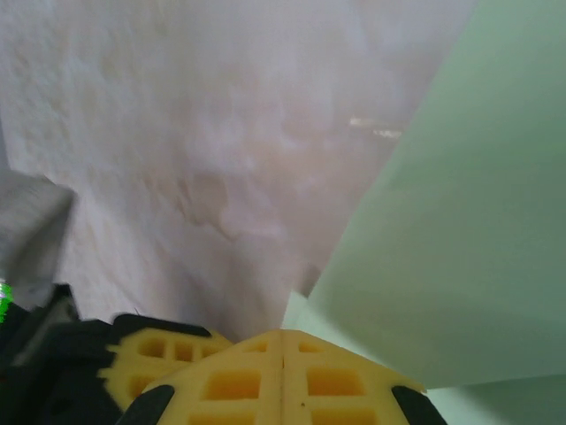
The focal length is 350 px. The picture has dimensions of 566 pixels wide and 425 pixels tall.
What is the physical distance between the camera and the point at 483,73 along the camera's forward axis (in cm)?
7.2

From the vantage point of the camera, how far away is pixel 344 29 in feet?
0.302

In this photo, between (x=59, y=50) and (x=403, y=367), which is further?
(x=59, y=50)

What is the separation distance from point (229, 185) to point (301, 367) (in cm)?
8.4

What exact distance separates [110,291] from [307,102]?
0.775 ft

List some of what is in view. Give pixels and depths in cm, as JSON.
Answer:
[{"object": "green sheet", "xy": [451, 230], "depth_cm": 8.2}]

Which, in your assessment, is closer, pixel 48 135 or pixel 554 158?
pixel 554 158

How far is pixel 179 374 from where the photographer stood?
6.7cm

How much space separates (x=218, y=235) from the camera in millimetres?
150

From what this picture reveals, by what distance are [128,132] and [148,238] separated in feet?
0.201

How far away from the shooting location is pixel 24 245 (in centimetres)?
7.7

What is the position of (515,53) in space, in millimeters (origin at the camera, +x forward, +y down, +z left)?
(68, -32, -46)

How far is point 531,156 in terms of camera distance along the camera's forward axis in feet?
0.225

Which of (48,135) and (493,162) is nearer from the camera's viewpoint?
(493,162)

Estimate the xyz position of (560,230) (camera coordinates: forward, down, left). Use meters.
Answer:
(0.067, 0.003, -0.054)

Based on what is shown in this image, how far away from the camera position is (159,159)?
0.575 feet

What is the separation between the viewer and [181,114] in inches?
6.05

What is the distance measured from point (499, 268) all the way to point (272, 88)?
8.3cm
